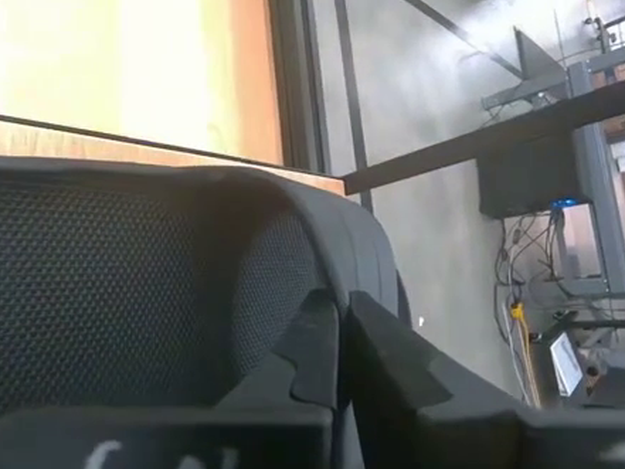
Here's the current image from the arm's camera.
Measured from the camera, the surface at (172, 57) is twenty-two centimetres away.
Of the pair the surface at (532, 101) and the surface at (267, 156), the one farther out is the surface at (532, 101).
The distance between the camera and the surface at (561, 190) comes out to two hundred forty-one centimetres.
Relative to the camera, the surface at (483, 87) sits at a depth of two hundred ninety centimetres.
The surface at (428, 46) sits two hundred forty-five centimetres from the camera.
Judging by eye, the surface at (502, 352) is two hundred fifty-four centimetres from the camera.
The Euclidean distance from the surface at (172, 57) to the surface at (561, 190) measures two hundred fifty-six centimetres.
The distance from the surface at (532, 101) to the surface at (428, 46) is eighty-two centimetres.
